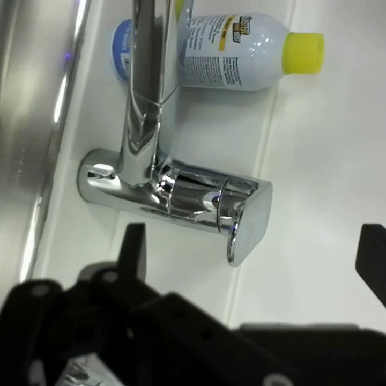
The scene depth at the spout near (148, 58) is 25.8 centimeters.
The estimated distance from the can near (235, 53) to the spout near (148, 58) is 11.3 centimeters.
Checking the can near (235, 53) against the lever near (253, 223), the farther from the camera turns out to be the can.
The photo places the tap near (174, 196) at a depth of 34.4 centimeters.
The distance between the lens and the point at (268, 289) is 40.1 centimeters.
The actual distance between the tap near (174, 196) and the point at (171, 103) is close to 8.4 centimeters.
